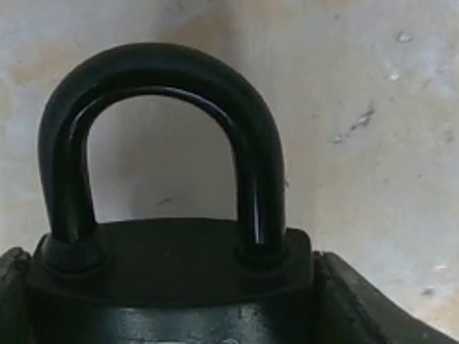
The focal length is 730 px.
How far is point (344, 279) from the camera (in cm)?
12.4
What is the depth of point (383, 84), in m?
0.154
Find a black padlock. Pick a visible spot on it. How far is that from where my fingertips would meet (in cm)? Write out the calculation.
Where the fingertips would meet: pixel (177, 271), depth ≈ 14.9 cm
Black padlock: pixel (173, 324), depth ≈ 12.1 cm
Ahead = object depth - fingertip depth = 12.1 - 14.9 = -2.8 cm
Right of the fingertips ≈ -0.1 cm
Down from the fingertips ≈ 0.5 cm
Total distance = √(ahead² + right² + down²) = √((-2.8)² + (-0.1)² + 0.5²) = 2.8 cm
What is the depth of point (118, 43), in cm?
15.3
